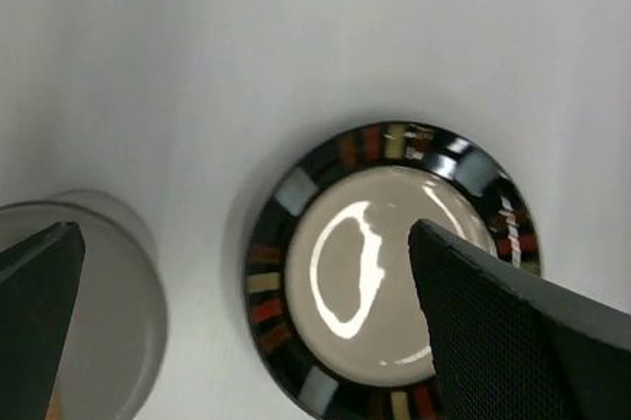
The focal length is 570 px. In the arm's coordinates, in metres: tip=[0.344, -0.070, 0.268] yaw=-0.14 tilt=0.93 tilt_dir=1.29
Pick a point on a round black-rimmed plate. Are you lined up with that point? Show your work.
Round black-rimmed plate: at (337, 326)
Spot straight below the gripper: (181, 205)
Error right in the image: about 0.110 m
Error up in the image: about -0.087 m
Image right, in the arm's axes = (cos(yaw), sin(yaw)) = (cos(-0.14), sin(-0.14)) = (0.990, -0.140)
Image up, in the arm's axes = (-sin(yaw), cos(yaw)) = (0.140, 0.990)
Move = error right * image right + error up * image up = 0.110 * (0.990, -0.140) + (-0.087) * (0.140, 0.990) = (0.097, -0.102) m
New position = tip + move = (0.344, -0.070) + (0.097, -0.102) = (0.441, -0.172) m
Length of the move = sqrt(0.097^2 + (-0.102)^2) = 0.141 m
Lined up (within 0.02 m)? 0.141 >= 0.02, so no
